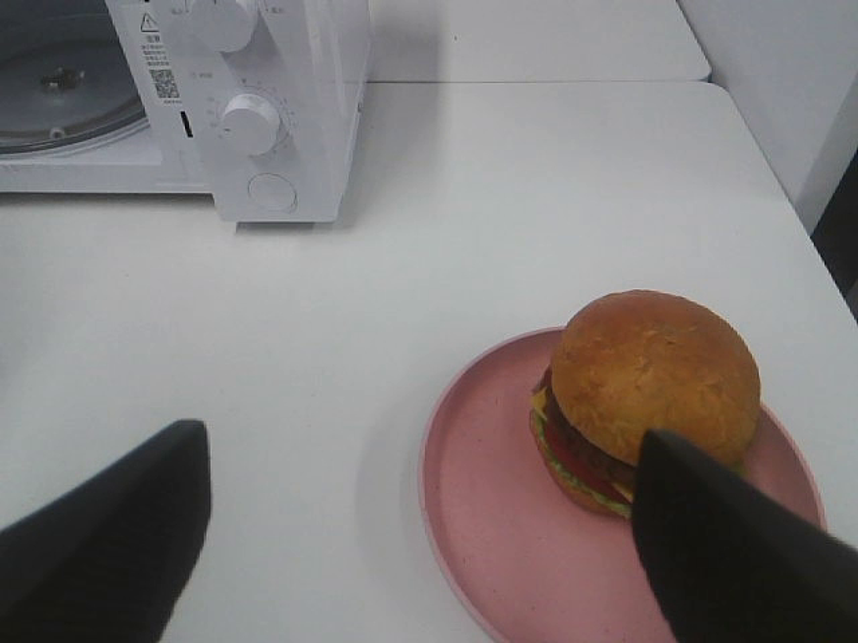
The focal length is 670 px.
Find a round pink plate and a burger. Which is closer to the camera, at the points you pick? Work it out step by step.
Round pink plate: pixel (483, 504), depth ~ 34.9 cm
Burger: pixel (652, 381), depth ~ 29.5 cm
Depths: 29.5 < 34.9
Closer to the camera: burger
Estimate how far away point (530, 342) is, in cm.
40.0
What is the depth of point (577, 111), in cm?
62.0
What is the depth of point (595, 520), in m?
0.34
